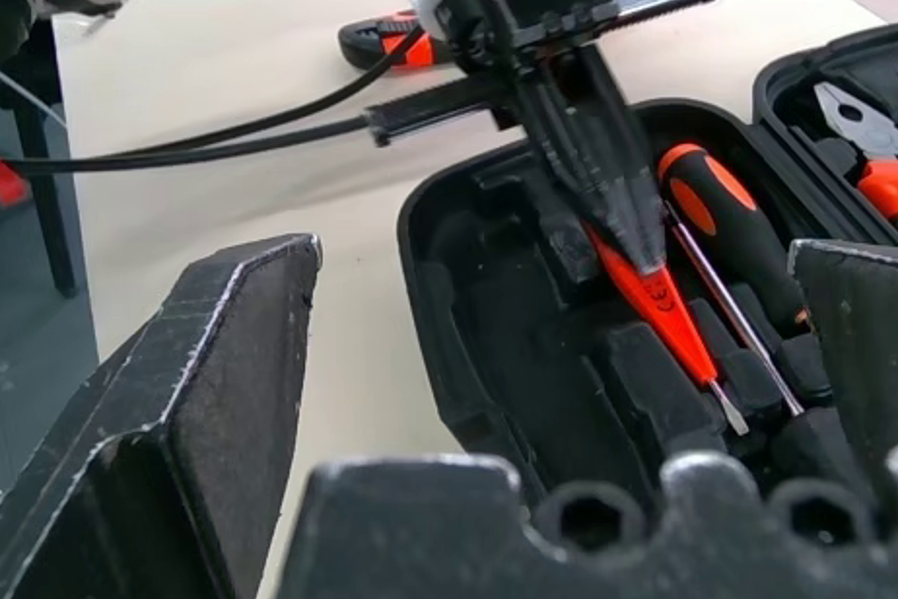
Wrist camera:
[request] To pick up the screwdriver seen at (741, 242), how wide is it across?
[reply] 0.9 inches.
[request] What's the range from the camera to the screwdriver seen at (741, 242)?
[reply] 10.3 inches.
